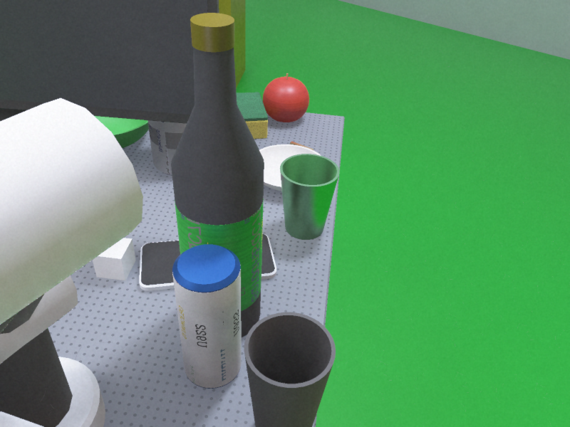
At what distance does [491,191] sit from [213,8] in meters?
1.722

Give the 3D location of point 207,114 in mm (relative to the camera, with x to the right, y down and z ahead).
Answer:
(-57, -73, 377)

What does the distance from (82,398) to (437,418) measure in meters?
1.011

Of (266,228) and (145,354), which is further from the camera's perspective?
(266,228)

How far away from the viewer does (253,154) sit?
404 millimetres

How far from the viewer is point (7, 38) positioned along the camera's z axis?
1.691ft

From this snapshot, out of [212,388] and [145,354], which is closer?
[212,388]

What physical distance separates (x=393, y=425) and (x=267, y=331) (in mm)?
930

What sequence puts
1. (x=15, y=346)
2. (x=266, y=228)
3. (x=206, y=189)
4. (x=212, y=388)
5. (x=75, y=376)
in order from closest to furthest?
(x=15, y=346), (x=206, y=189), (x=75, y=376), (x=212, y=388), (x=266, y=228)

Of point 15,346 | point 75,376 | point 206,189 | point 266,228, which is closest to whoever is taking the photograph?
point 15,346

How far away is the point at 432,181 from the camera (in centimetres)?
200.2

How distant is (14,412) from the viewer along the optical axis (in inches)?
14.22

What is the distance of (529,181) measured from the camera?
2.040m

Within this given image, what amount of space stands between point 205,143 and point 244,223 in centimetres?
7.7

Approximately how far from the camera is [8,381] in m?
0.341

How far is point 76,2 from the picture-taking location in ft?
1.601

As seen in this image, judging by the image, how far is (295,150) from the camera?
76.2 centimetres

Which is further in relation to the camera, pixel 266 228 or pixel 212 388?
pixel 266 228

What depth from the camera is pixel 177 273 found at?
39.2cm

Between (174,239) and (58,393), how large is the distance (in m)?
0.262

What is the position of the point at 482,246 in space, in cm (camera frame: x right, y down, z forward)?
(66.1, 11.1, 171.0)

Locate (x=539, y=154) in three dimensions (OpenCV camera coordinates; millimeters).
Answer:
(1102, -257, 2212)

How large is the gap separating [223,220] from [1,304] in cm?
22.4
